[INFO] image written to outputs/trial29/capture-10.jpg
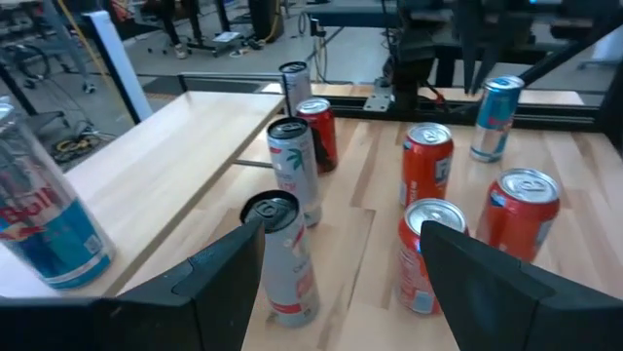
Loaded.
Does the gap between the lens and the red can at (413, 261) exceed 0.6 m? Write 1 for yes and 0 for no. 0
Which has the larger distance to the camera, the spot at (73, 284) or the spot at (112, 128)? spot at (112, 128)
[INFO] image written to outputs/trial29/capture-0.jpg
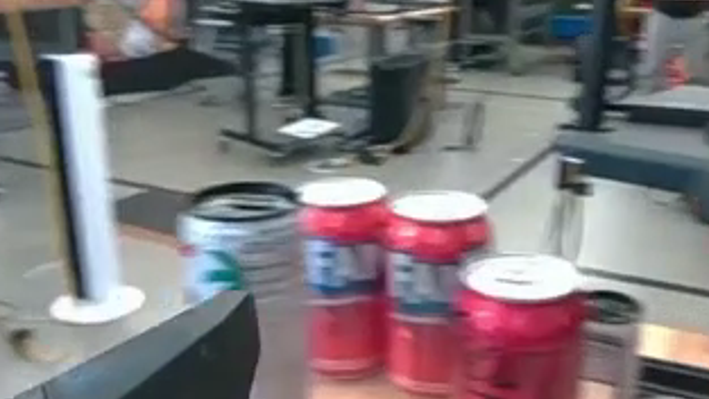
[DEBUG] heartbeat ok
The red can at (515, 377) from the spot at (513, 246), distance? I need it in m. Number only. 2.938
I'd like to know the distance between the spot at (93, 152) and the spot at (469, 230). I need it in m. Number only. 2.391
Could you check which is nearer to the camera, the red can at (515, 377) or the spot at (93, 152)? red can at (515, 377)
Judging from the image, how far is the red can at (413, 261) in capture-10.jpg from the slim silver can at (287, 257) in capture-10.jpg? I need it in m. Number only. 0.120
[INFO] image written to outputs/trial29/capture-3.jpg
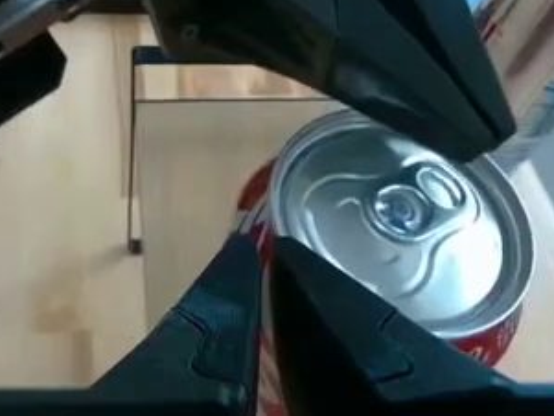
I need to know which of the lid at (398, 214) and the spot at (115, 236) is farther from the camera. spot at (115, 236)
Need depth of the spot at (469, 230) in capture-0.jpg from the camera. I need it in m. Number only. 0.424
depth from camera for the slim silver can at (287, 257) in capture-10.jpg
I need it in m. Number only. 0.281
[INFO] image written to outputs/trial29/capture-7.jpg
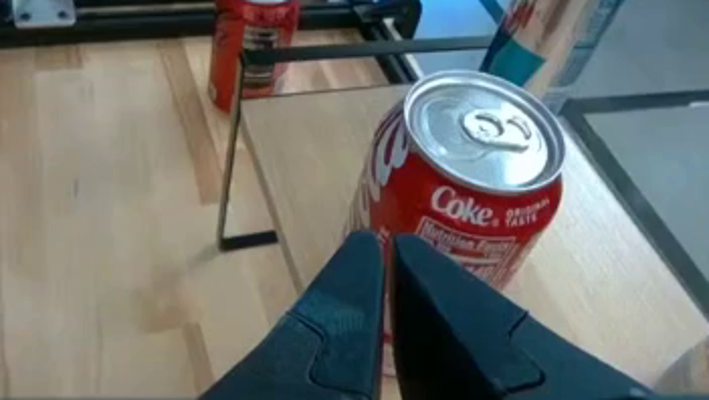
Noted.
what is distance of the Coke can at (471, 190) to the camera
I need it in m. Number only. 0.197
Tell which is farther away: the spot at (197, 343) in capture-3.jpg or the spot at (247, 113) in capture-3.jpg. spot at (247, 113) in capture-3.jpg
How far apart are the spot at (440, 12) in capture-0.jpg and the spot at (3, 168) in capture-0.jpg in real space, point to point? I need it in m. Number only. 2.887
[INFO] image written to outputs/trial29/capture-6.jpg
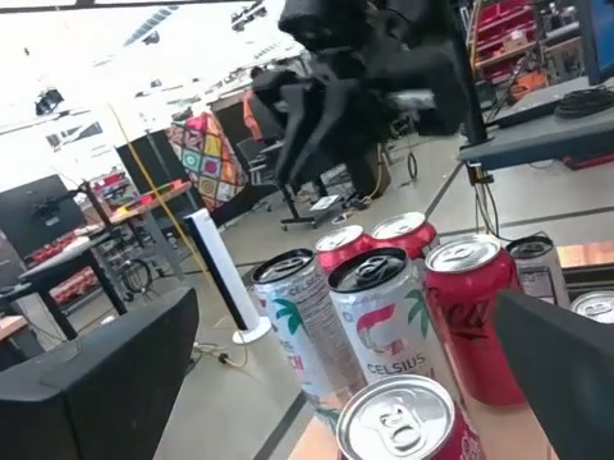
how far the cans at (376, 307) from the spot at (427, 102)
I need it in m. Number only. 0.136
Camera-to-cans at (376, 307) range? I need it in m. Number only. 0.238
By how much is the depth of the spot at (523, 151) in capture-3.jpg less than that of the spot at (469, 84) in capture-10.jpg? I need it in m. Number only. 0.062
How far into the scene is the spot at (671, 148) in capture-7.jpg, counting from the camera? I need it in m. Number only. 2.041
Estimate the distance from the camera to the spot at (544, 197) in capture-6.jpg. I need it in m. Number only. 2.966
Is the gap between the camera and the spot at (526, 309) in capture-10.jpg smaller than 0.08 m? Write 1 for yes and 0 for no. 1
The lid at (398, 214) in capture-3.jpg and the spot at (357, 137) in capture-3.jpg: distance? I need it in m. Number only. 0.020
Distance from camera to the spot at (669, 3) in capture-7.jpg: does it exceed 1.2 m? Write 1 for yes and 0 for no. 1
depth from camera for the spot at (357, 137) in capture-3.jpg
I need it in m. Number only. 0.134
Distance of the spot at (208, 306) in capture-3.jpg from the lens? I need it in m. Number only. 0.076
